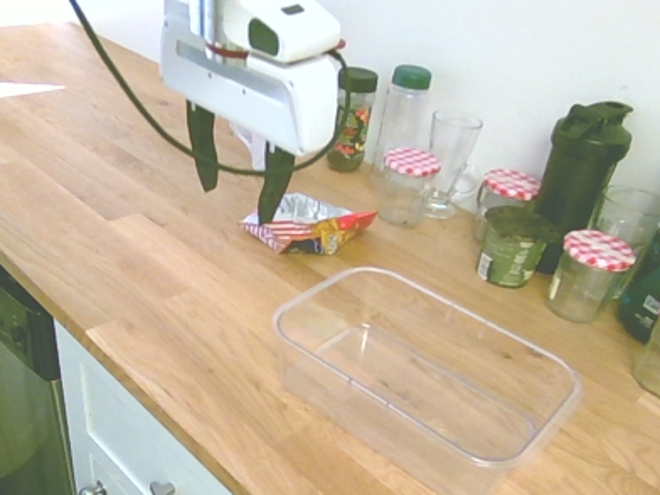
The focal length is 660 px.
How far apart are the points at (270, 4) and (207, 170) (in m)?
0.200
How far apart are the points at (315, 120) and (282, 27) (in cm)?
7.4
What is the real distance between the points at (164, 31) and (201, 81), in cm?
6.0
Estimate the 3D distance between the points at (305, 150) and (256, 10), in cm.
11.3
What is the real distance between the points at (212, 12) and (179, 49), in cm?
10.0
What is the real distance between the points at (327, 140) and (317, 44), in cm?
7.9
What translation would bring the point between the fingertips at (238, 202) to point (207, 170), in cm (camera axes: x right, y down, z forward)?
-3.1, -3.3, 0.1
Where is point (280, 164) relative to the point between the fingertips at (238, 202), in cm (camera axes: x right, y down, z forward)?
4.3, -1.9, -8.2
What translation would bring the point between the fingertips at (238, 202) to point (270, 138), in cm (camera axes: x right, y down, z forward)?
3.4, -3.5, -10.3
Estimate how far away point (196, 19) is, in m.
0.539
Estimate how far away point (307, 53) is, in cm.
50.6
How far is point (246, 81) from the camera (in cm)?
56.8
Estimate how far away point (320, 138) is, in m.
0.554
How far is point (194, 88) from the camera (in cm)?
61.7
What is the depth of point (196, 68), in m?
0.603
